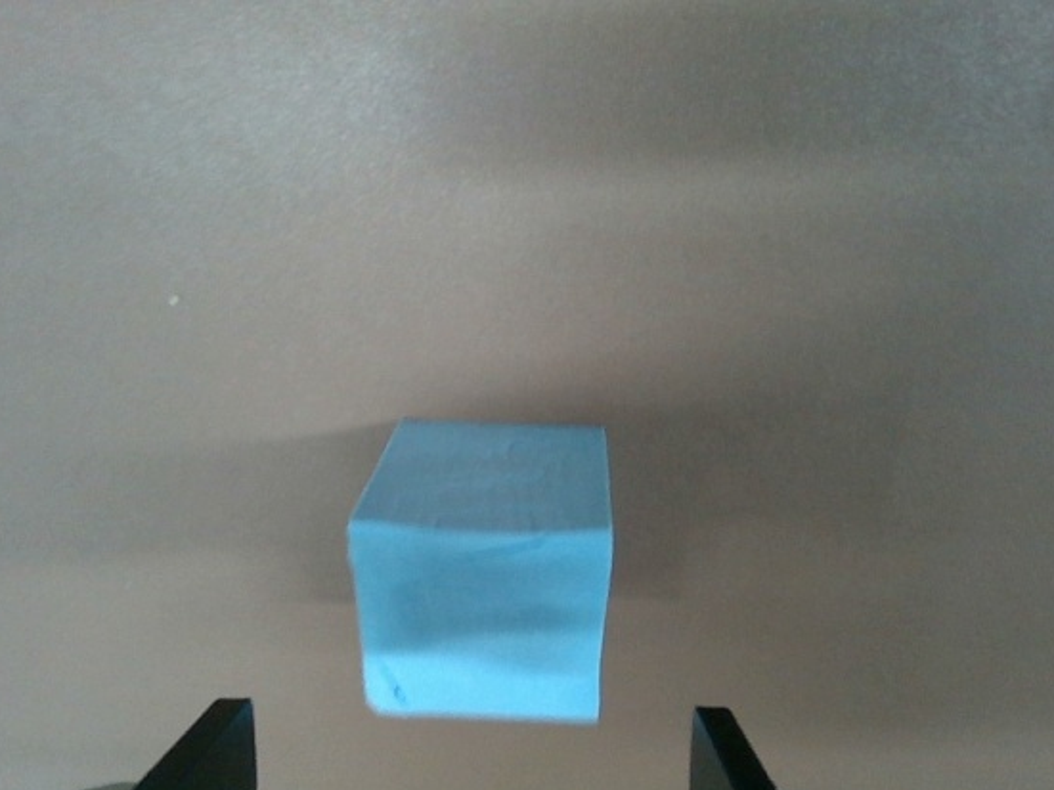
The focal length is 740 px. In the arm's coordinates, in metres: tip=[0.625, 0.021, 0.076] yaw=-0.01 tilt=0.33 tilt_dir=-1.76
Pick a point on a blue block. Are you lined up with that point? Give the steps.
Blue block: at (483, 521)
Where the gripper would land: (483, 687)
Offset right in the picture ≈ 0.002 m
Offset up in the picture ≈ 0.043 m
Picture right, in the arm's axes = (cos(yaw), sin(yaw)) = (cos(-0.01), sin(-0.01)) = (1.000, -0.010)
Picture up, in the arm's axes = (-sin(yaw), cos(yaw)) = (0.010, 1.000)
Move = offset right · picture right + offset up · picture up = 0.002 · (1.000, -0.010) + 0.043 · (0.010, 1.000) = (0.002, 0.043) m
Goal = tip + move = (0.625, 0.021) + (0.002, 0.043) = (0.627, 0.064) m
Distance to move = √(0.002² + 0.043²) = 0.043 m
Lined up (within 0.02 m)? 0.043 ≥ 0.02, so no
